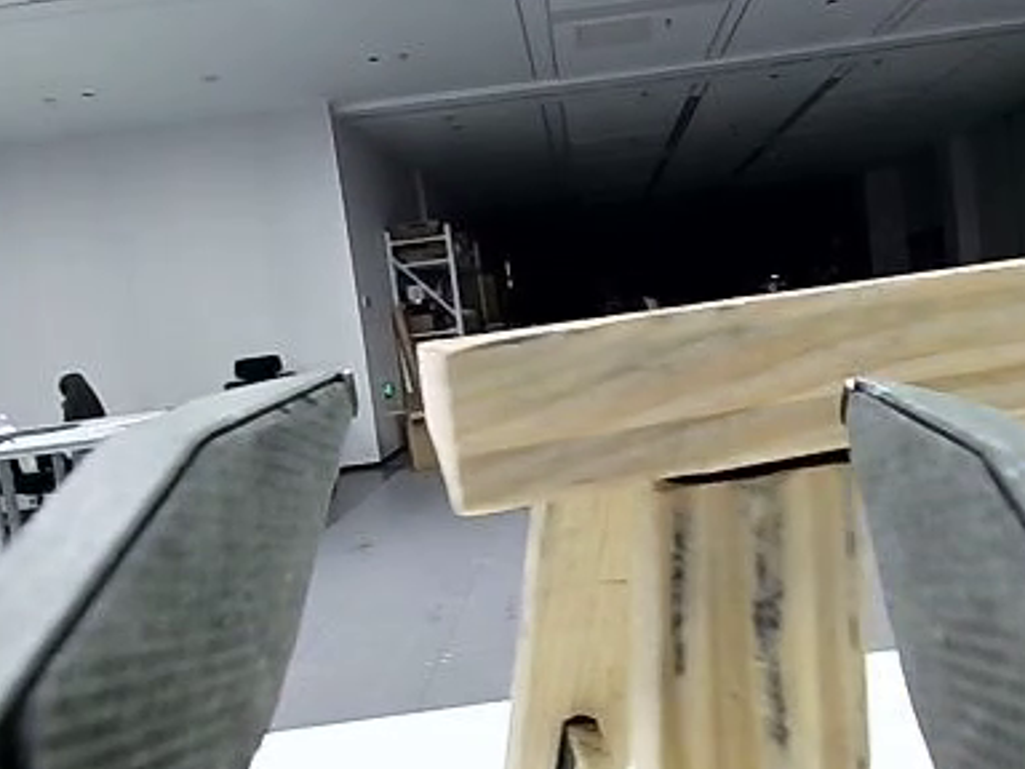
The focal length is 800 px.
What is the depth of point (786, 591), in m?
0.135
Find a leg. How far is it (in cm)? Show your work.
Pixel: (751, 652)
Edges: (633, 711), (863, 711)
Apparent size = 863 - 633 = 230 px
True size ≈ 3.8 cm
Depth = focal length · true size / apparent size = 800 · 3.8 / 230 = 13.2 cm
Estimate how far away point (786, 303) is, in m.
0.130
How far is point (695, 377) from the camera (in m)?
0.130
